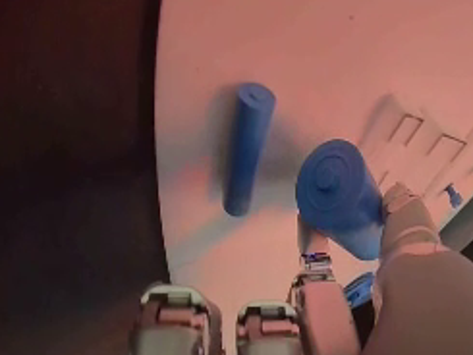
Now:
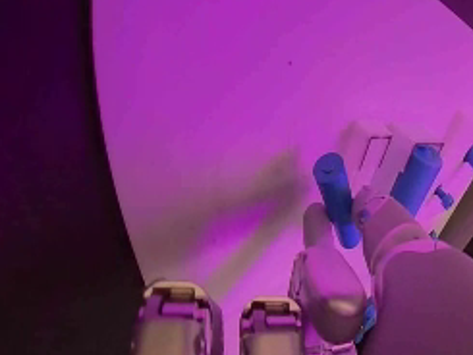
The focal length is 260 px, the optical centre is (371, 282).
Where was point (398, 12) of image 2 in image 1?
[454, 6]
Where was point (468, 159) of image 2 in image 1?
out of view
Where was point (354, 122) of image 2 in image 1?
[390, 95]
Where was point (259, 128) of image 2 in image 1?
[307, 69]
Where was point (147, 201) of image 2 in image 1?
[182, 105]
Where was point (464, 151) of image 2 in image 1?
out of view
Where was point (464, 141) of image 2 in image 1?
out of view
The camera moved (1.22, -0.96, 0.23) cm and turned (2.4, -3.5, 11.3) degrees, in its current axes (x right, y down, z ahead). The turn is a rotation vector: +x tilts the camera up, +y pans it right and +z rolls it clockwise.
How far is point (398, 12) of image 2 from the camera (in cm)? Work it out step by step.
Match in image 1: (454, 6)
Lens distortion: too large to triangulate
Depth ≈ 9.7 cm
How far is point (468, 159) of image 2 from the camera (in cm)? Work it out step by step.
Match in image 1: out of view, so can't triangulate
Depth ≈ 25.2 cm
